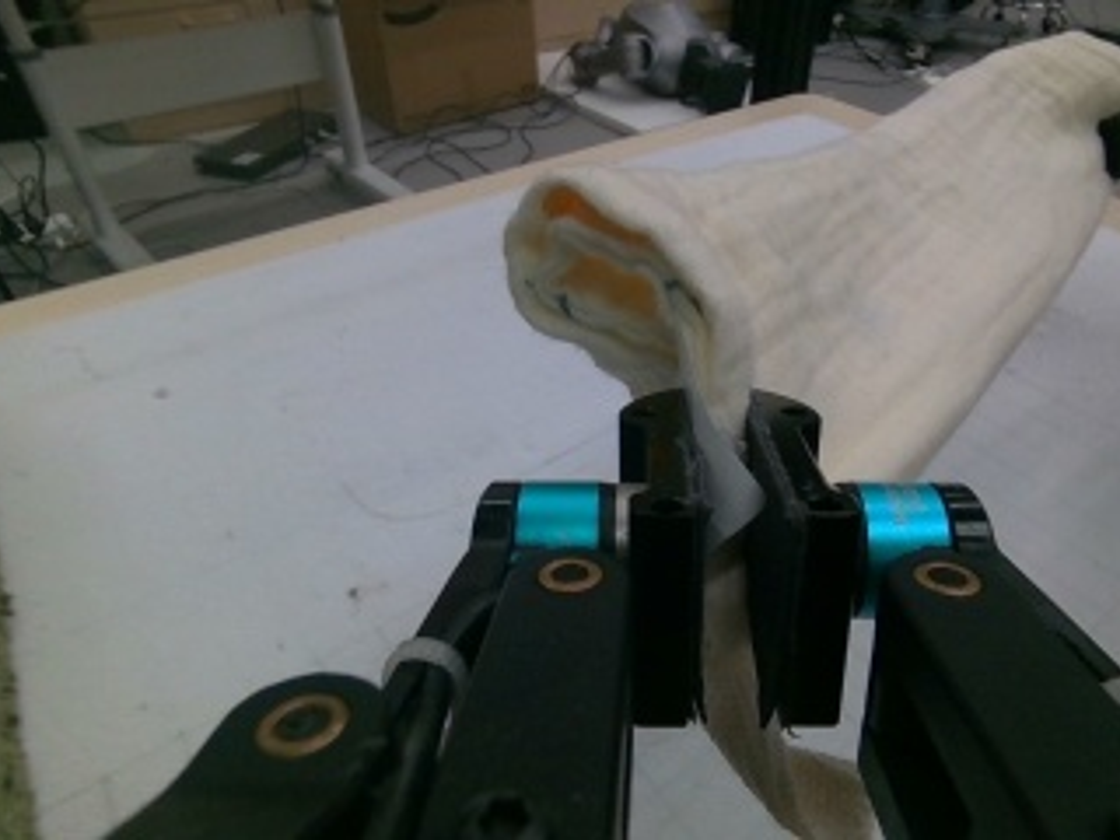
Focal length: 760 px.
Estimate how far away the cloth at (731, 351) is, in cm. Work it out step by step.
True size: about 10.1 cm
Opposite edges: (508, 262), (947, 437)
Apparent size = sqrt((947 - 508)^2 + (437 - 262)^2) = 473 px
Depth = focal length * true size / apparent size = 760 * 10.1 / 473 = 16.2 cm
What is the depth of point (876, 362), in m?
0.171
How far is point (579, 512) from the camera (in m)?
0.085
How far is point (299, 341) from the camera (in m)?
0.367
